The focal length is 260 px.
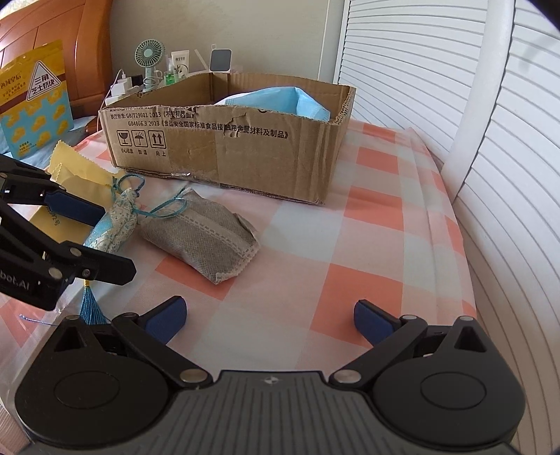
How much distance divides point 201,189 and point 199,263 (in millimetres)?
100

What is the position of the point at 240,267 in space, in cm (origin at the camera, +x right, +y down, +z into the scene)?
(-2.1, 1.7, 17.1)

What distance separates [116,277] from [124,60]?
43.03 inches

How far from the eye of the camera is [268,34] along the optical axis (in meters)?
0.759

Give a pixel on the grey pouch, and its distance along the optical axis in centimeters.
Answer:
(200, 238), 17.0 centimeters

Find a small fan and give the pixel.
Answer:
(149,56)

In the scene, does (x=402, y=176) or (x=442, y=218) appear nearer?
(x=442, y=218)

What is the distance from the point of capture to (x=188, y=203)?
0.193 metres

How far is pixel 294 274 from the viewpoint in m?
0.175

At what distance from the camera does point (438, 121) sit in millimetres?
361

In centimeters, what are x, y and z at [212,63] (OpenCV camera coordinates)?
(-17.9, -54.3, 64.9)

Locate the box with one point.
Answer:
(228,147)

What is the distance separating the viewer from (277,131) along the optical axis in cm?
18.6

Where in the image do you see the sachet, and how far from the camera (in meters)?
[116, 217], 0.162 meters

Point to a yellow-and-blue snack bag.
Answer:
(33,98)

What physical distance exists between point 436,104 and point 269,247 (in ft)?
1.400

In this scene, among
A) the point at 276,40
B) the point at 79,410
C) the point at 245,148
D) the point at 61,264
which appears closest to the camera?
the point at 79,410

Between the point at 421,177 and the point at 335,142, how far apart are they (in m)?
0.185

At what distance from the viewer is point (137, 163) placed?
25.1cm

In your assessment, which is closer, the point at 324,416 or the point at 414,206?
the point at 324,416

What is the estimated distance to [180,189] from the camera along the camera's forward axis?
241mm

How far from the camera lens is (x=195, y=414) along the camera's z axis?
4.2cm
